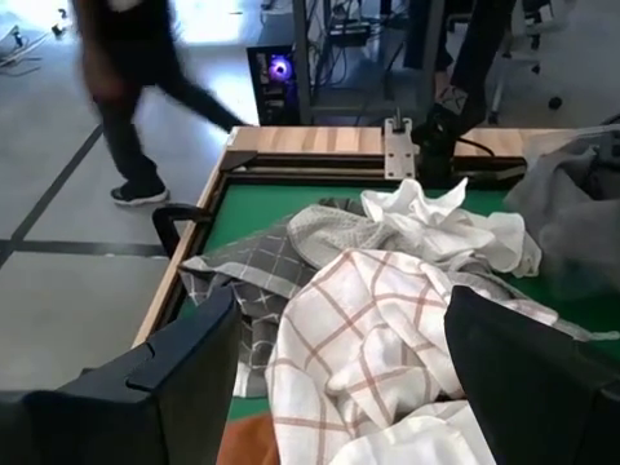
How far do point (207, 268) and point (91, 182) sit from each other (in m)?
1.96

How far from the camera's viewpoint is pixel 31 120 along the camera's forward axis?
268.5 cm

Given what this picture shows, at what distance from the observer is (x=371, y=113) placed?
7.580 feet

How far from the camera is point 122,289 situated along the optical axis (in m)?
1.68

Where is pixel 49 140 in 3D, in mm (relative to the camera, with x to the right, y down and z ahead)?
(-1585, -562, 2507)

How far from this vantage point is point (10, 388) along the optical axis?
1400 millimetres

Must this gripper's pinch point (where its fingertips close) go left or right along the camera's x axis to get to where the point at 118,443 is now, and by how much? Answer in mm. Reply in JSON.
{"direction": "left", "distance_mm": 31}

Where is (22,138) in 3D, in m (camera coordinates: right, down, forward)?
(-1.776, -0.579, 2.538)

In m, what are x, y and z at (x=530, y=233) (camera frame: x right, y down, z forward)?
(0.289, 0.001, 0.550)

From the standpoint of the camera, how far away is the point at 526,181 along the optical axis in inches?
20.83

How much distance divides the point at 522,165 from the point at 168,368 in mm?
766

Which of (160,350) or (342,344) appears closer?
(160,350)

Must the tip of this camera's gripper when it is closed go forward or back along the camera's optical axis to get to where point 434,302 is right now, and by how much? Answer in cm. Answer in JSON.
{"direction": "forward", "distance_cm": 30.2}

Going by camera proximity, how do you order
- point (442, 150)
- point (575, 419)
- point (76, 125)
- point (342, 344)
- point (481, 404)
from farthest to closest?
1. point (76, 125)
2. point (442, 150)
3. point (342, 344)
4. point (481, 404)
5. point (575, 419)

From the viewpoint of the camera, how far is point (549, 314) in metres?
0.43

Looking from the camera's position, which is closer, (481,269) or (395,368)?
(395,368)

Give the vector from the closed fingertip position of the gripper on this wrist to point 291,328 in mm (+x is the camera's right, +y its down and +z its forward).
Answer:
(-29, 87, 354)

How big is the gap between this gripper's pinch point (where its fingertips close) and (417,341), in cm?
32.9

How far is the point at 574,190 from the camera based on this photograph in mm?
471

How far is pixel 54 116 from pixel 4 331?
169.2cm

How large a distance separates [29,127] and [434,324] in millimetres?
3041

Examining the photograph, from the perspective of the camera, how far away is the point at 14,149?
246.1cm

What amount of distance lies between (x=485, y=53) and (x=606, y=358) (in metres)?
0.56

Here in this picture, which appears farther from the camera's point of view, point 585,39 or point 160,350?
point 585,39

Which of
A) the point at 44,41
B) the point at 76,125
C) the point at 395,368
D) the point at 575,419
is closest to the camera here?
the point at 575,419

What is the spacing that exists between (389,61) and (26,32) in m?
3.23

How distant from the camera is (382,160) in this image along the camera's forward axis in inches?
29.93
